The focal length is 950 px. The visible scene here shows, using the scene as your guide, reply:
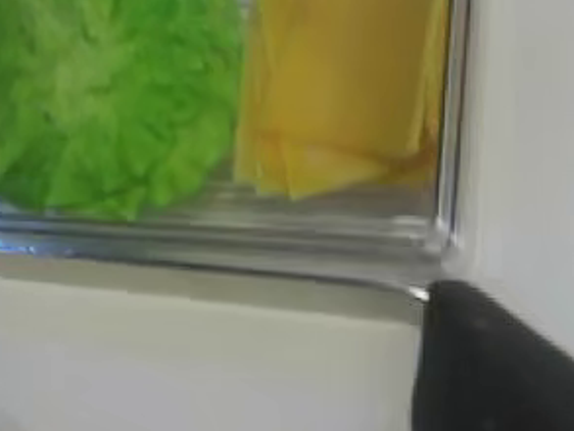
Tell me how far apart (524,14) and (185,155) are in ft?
0.45

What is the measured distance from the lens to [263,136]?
0.35 meters

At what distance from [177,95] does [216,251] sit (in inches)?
2.55

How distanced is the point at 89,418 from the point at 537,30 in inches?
9.01

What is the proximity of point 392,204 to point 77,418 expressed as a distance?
6.38 inches

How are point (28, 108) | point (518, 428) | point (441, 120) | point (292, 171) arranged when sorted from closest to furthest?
point (518, 428) < point (441, 120) < point (292, 171) < point (28, 108)

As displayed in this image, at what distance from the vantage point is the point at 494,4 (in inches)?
14.49

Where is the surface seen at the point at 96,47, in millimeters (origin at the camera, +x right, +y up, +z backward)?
(-77, 68, -380)

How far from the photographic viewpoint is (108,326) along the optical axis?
391mm

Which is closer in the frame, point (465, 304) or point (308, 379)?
point (465, 304)

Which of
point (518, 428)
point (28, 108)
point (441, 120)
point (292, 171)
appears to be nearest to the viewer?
point (518, 428)

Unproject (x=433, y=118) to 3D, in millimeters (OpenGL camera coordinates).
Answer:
(45, 30, -301)

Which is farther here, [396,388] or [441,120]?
[396,388]

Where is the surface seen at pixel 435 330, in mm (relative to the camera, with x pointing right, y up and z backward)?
(17, -13, -114)

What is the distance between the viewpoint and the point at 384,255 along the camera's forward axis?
0.33 metres

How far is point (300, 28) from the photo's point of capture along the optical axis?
0.35 m

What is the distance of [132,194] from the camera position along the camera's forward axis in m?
0.36

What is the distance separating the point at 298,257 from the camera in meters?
0.34

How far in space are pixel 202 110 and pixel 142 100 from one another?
0.03m

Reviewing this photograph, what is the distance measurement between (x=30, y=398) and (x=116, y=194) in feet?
0.33

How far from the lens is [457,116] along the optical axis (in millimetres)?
307

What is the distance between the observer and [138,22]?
379mm

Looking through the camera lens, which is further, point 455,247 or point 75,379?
point 75,379
